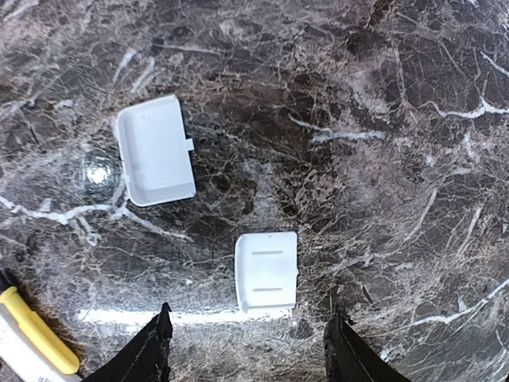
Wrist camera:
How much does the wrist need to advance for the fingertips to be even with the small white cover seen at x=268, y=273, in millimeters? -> 53 millimeters
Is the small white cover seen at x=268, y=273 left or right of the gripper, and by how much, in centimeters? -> 1.2 centimeters right
